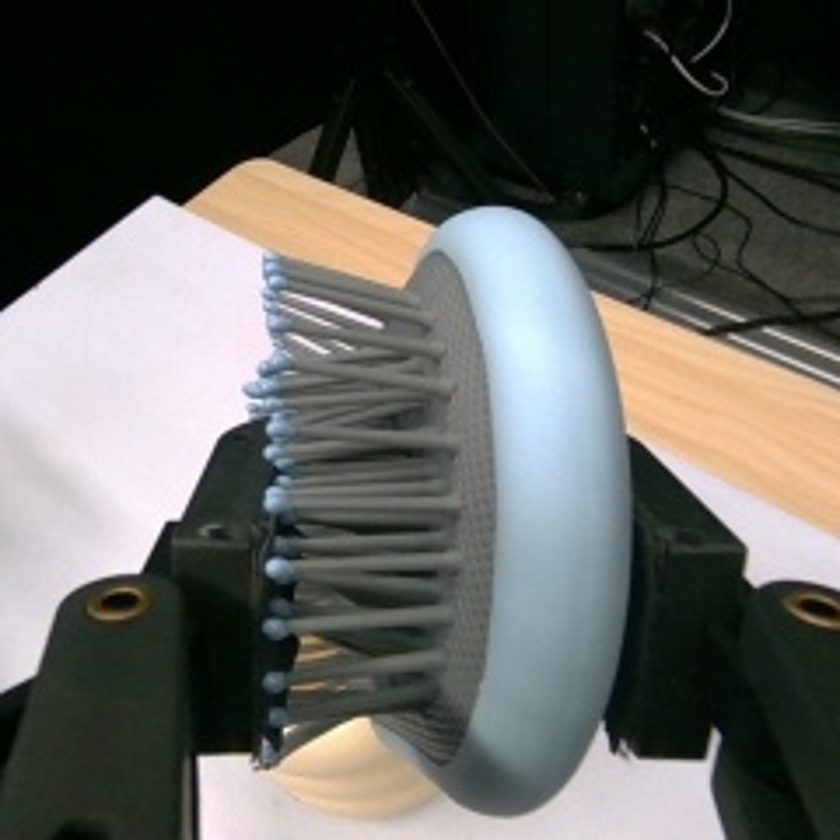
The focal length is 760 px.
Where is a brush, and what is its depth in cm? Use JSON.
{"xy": [432, 393], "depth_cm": 8.6}
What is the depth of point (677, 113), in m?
1.455
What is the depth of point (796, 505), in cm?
37.2
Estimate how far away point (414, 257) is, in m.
0.544
